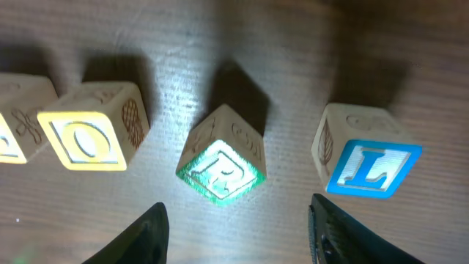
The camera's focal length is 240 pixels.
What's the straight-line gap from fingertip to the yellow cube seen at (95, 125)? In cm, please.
6 centimeters.
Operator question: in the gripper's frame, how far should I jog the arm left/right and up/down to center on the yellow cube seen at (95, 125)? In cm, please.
5 centimeters left, 3 centimeters up.
